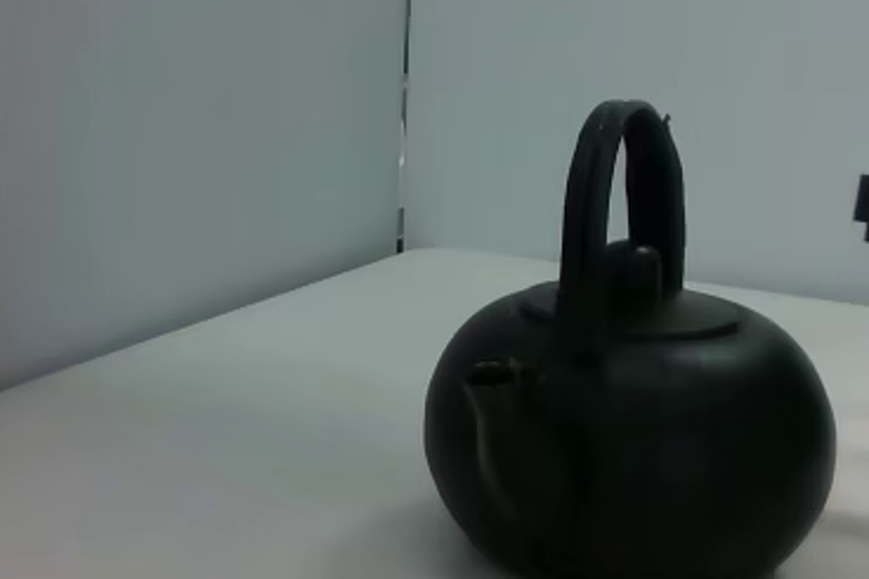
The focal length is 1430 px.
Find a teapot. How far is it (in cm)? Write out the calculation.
Location: (634, 431)
Endpoints: (438, 488), (740, 307)
Size in the image = √((740 - 438)² + (488 - 307)²) = 352 px
True size ≈ 11.7 cm
Distance from the camera = focal length × true size / size in the image = 1430 × 11.7 / 352 = 47.5 cm
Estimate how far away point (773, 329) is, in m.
0.483
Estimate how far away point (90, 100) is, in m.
0.705
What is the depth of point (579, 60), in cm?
92.0
